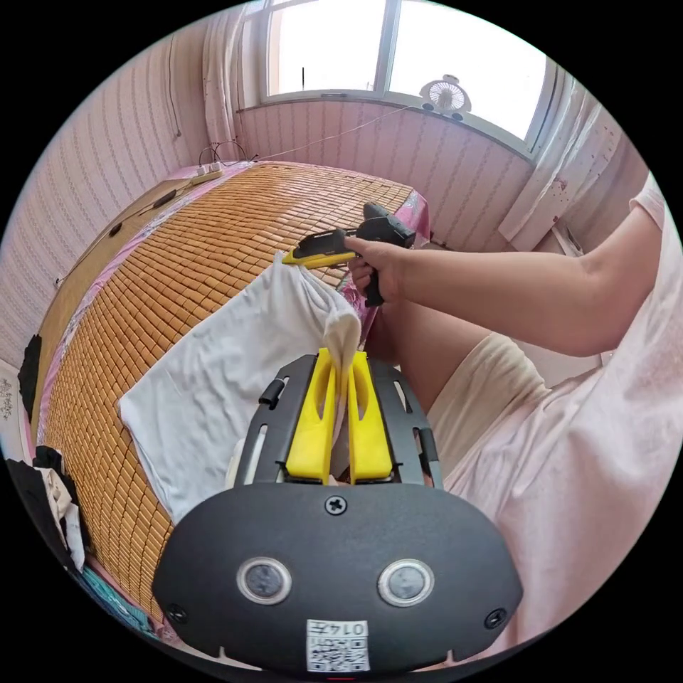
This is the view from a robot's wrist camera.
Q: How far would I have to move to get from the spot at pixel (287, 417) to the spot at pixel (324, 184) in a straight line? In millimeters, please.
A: 889
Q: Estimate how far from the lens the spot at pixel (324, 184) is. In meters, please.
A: 0.64
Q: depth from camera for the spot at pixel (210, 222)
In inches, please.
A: 21
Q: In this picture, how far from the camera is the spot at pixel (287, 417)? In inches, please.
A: 3
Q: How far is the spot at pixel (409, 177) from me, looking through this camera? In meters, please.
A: 1.04
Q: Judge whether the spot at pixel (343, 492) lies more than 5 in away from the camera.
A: no
